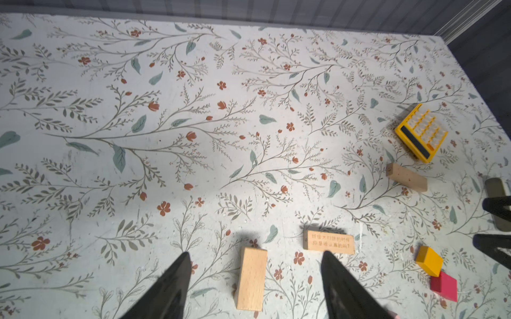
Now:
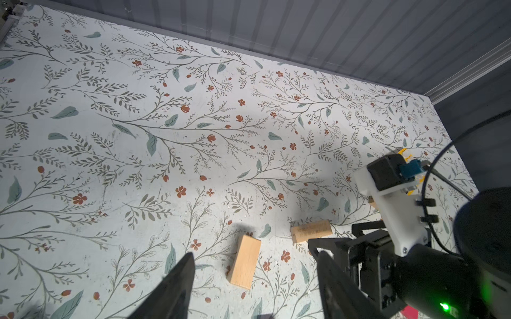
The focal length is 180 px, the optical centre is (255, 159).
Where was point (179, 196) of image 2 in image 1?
[162, 214]
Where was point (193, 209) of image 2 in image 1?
[182, 227]
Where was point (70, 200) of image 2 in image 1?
[28, 248]
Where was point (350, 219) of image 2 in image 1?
[368, 199]
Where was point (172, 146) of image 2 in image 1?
[144, 156]
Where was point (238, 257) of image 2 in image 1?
[243, 274]
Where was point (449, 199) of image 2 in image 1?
[476, 153]
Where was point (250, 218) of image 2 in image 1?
[252, 222]
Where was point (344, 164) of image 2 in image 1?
[352, 136]
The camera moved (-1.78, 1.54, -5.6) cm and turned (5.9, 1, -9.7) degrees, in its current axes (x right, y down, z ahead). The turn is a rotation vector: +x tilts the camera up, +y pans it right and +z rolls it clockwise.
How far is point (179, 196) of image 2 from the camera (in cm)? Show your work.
In image 1: (162, 214)
Lens distortion: small
Corrected for the turn = (162, 214) rotated by (-5.9, -1, 9.7) degrees = (145, 218)
Parallax in x = 145 − 179 = -34 px
Pixels from centre = 145 − 255 = -110 px
Depth = (focal length × move right − pixels from centre × move ahead) ÷ parallax = (180 × (-1.78) − (-110) × (-5.6)) ÷ (-34) = (-320.4 − 616) ÷ (-34) = -936.4 ÷ (-34) = 27.5 cm
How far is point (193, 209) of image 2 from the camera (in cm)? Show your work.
In image 1: (182, 227)
Lens distortion: small
Corrected for the turn = (182, 227) rotated by (-5.9, -1, 9.7) degrees = (163, 235)
Parallax in x = 163 − 193 = -30 px
Pixels from centre = 163 − 255 = -92 px
Depth = (focal length × move right − pixels from centre × move ahead) ÷ parallax = (180 × (-1.78) − (-92) × (-5.6)) ÷ (-30) = (-320.4 − 515.2) ÷ (-30) = -835.6 ÷ (-30) = 27.9 cm
